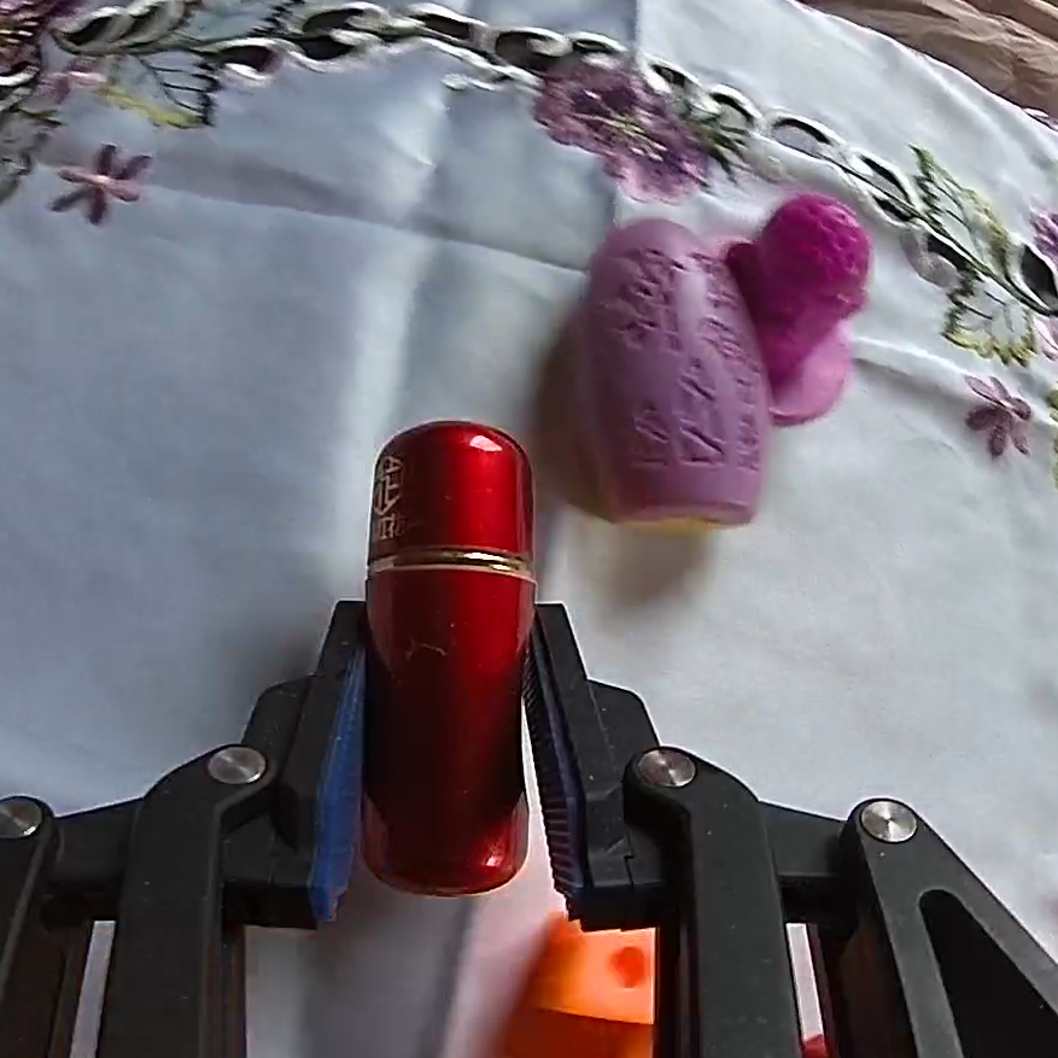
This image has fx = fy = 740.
> Which way should the floral embroidered cloth at <159, 187> slide to reach the nearer side edge of the photo, left or right? Format: JSON
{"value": "left"}
> Which side edge, left or right, could the floral embroidered cloth at <159, 187> reach with the shorter sideways trip? Format: JSON
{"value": "left"}
